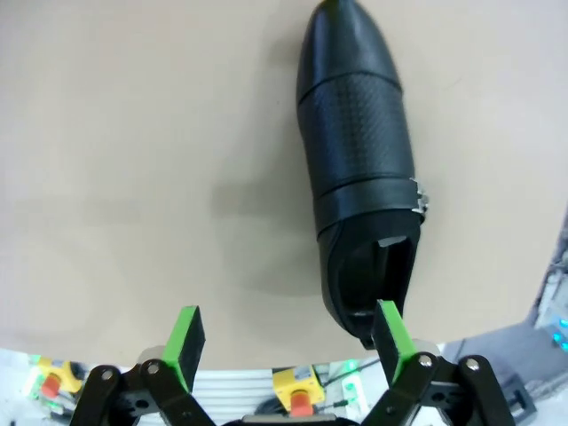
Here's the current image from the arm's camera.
Less than 29 inches from the camera: is that where the point at (410, 332) is? -> yes
Less than 15 inches from the camera: is that where the point at (434, 134) is? -> yes
Less than 18 inches from the camera: is that where the point at (221, 212) is? -> yes
Less than 1.5 inches from the camera: is that where the point at (501, 403) is? -> no
Less than 29 inches from the camera: is that where the point at (545, 170) is? -> yes
Less than 3.6 inches from the camera: is that where the point at (365, 222) is? -> no
